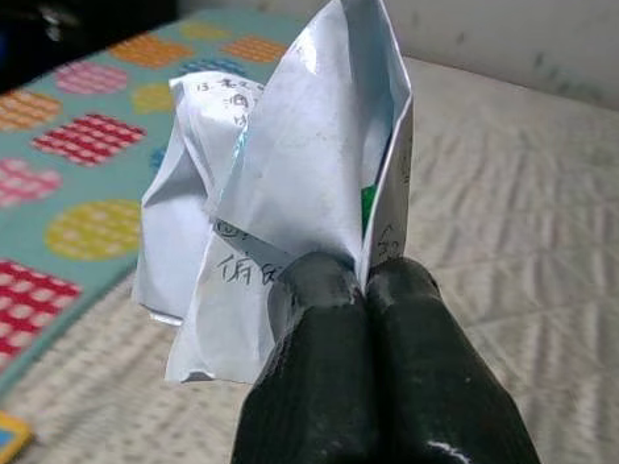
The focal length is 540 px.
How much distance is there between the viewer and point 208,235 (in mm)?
129

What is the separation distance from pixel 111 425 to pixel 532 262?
1.782ft

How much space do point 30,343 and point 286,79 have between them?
506 mm

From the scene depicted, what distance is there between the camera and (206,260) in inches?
4.90

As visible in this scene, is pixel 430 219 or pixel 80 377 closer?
pixel 80 377

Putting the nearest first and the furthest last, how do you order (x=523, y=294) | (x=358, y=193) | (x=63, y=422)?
(x=358, y=193) < (x=63, y=422) < (x=523, y=294)

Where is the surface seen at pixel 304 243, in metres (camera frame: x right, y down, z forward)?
(-0.001, 0.002, 0.108)

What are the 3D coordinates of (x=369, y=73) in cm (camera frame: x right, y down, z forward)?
(1.3, -3.3, 11.3)

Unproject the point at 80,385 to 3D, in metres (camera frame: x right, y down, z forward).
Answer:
(-0.211, 0.142, 0.488)

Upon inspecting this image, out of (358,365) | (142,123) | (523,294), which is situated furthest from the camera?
(142,123)

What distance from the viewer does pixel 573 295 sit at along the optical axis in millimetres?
656

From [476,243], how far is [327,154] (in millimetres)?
659

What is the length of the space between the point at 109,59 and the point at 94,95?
0.506 feet

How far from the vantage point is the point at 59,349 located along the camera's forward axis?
1.705ft

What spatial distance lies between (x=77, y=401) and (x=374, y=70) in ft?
1.513

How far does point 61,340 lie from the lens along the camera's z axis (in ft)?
1.735

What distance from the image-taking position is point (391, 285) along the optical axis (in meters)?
0.088

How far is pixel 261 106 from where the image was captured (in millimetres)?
114

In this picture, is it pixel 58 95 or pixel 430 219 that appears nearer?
pixel 430 219

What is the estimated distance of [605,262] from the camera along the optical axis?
72.1 cm

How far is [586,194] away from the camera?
869 mm

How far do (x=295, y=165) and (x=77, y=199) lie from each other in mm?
686

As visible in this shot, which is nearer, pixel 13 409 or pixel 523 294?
pixel 13 409
